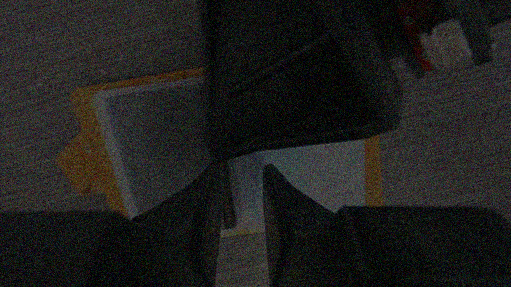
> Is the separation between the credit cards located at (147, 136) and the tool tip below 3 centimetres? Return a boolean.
False
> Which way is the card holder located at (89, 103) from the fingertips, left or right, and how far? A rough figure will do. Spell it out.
Eight centimetres to the left.
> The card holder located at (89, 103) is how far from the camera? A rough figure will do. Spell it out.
Fourteen centimetres.
